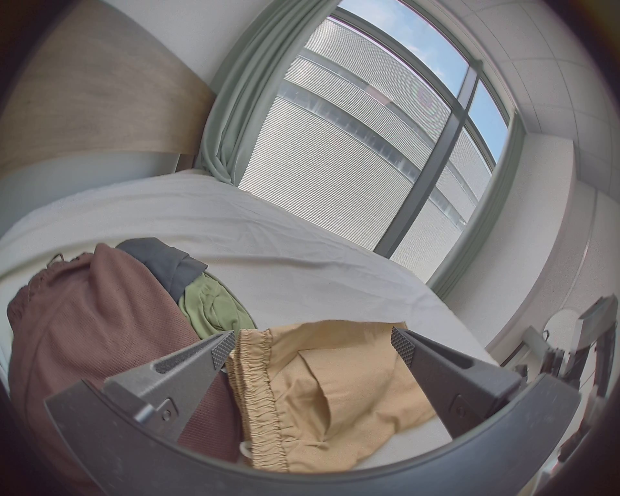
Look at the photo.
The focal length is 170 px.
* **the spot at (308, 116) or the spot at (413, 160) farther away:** The spot at (413, 160)
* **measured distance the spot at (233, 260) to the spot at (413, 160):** 154.4 cm
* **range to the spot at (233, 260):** 35.6 cm
